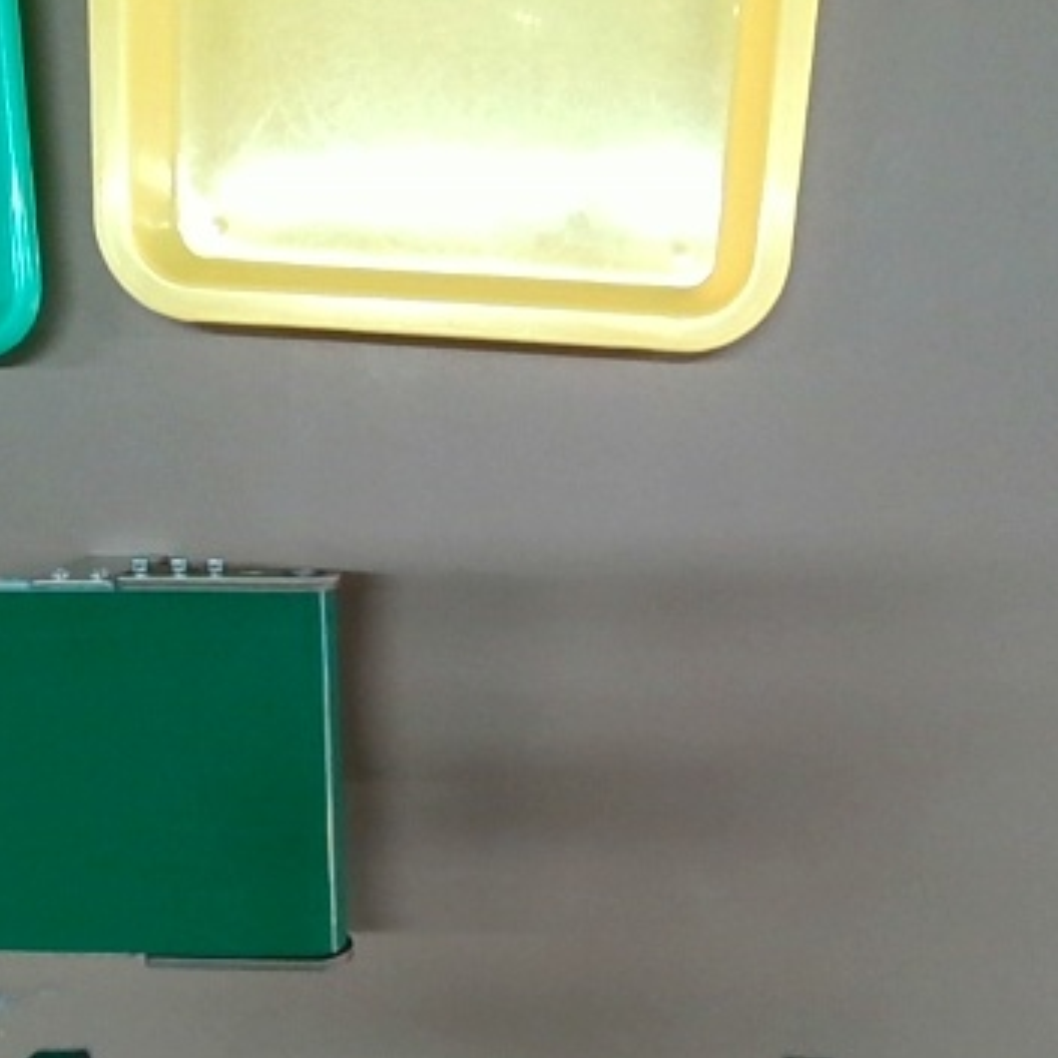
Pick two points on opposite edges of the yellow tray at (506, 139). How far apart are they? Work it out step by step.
Physical size ≈ 26.5 cm
Opposite edges: (97, 144), (801, 144)
Size in the image = 801 − 97 = 704 px
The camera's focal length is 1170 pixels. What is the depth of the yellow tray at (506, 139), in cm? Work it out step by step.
Depth = focal length × physical size / size in the image = 1170 × 26.5 / 704 = 44.0 cm
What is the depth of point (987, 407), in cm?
47.6
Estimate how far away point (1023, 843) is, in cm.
52.2
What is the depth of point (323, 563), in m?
0.499
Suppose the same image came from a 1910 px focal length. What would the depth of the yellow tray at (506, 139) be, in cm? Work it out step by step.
Depth = focal length × physical size / size in the image = 1910 × 26.5 / 704 = 71.9 cm
